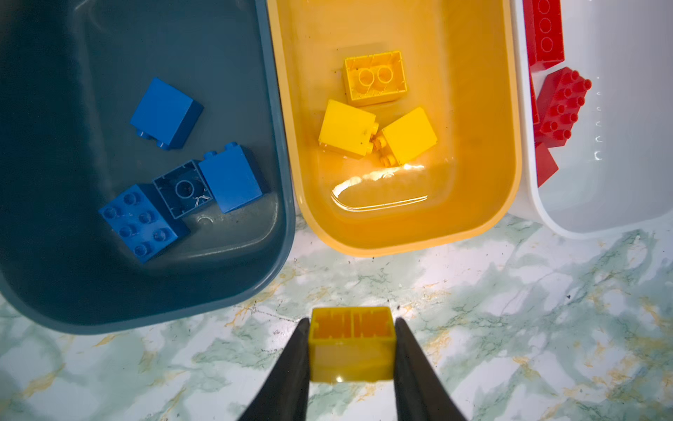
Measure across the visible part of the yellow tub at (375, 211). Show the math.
Real span ≈ 16.1 cm
Edges: (285, 131), (517, 111)
Apparent span = √((517 − 285)² + (131 − 111)²) = 233 px
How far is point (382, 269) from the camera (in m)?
0.23
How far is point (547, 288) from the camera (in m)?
0.26
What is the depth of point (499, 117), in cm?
17.9
